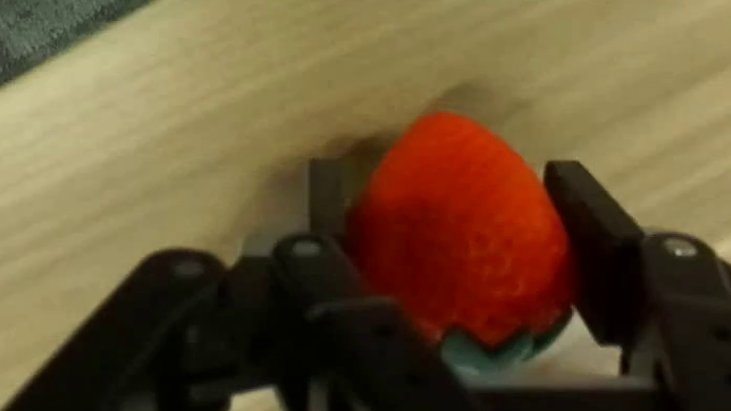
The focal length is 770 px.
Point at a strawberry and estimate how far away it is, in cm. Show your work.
Pixel: (466, 234)
Opposite edges: (380, 159), (560, 332)
Size in pixels = √((560 − 380)² + (332 − 159)²) = 250 px
True size ≈ 4.8 cm
Depth = focal length × true size ÷ size in pixels = 770 × 4.8 ÷ 250 = 14.8 cm
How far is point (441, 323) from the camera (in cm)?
14.1
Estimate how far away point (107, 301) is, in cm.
11.0
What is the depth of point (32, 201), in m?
0.182
